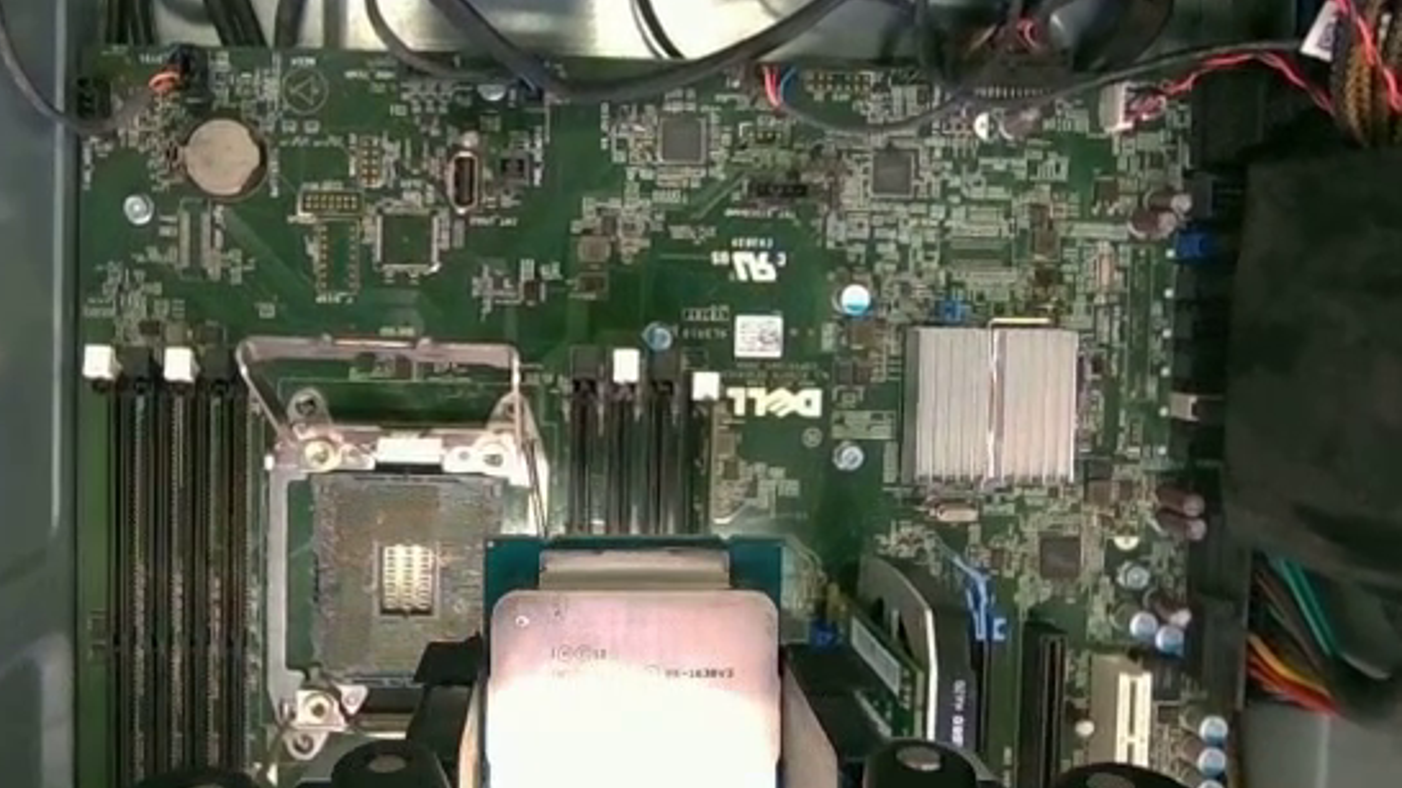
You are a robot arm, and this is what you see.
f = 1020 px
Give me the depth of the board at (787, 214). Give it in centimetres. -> 28.2 centimetres
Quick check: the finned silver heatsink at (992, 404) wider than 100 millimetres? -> no
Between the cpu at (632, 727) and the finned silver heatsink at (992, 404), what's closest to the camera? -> the cpu
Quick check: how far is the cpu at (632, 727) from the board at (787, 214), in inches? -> 6.6 inches
